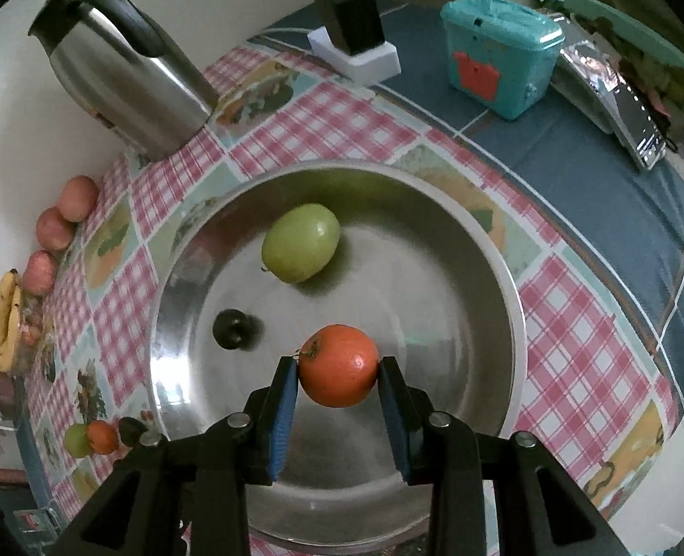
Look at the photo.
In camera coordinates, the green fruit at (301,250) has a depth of 16.3 cm.
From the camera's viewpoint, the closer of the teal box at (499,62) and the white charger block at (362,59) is the teal box.
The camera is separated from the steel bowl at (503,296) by 12.5 cm.
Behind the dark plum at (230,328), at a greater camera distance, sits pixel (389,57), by 3.5 cm.
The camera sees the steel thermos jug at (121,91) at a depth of 19.2 cm.
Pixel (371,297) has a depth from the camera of 17.8 cm.
